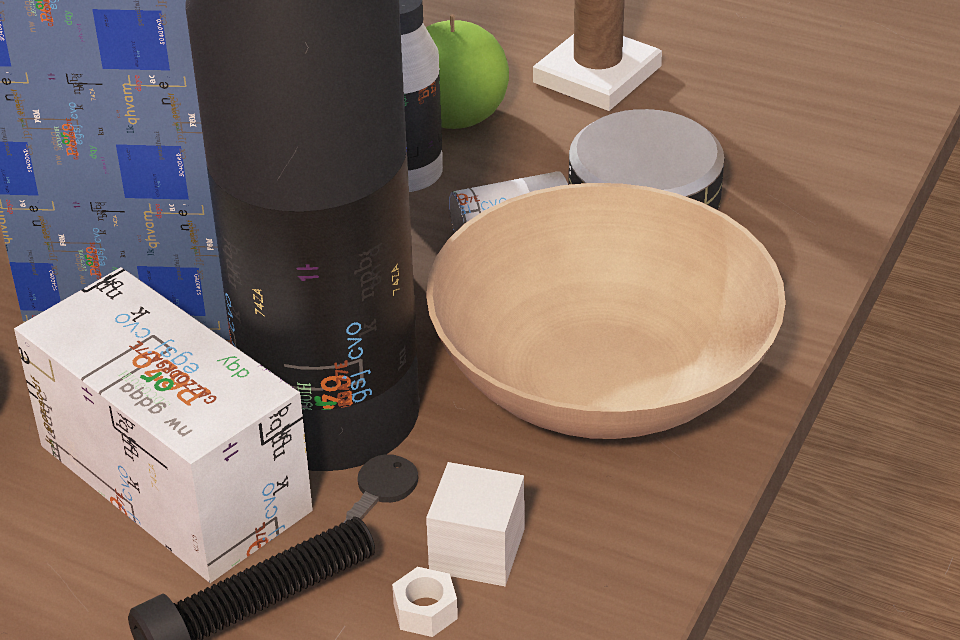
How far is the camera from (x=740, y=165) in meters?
1.077

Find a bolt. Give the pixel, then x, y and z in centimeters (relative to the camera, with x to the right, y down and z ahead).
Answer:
[253,586], at (-9.8, 11.5, 81.0)

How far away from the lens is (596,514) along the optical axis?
0.870 meters

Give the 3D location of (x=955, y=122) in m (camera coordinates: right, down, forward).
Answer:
(0.281, -0.117, 1.110)

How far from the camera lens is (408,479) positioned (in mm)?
884

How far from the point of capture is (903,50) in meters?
1.166

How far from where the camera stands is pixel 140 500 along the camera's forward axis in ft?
2.797

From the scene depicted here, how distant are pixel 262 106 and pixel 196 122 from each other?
127 millimetres

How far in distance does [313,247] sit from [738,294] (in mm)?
241

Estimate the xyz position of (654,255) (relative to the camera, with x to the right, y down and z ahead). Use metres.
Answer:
(0.090, -0.033, 0.972)

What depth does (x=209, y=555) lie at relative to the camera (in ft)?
2.727

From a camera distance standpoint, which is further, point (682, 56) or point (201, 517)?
point (682, 56)

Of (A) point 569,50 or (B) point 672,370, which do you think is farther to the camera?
(A) point 569,50

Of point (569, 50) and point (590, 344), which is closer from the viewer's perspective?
point (590, 344)

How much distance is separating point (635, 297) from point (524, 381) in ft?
0.270

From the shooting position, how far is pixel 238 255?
825 millimetres

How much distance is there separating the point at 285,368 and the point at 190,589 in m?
0.108

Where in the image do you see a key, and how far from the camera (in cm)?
[383,483], 88.3 cm

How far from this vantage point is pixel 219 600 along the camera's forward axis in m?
0.804
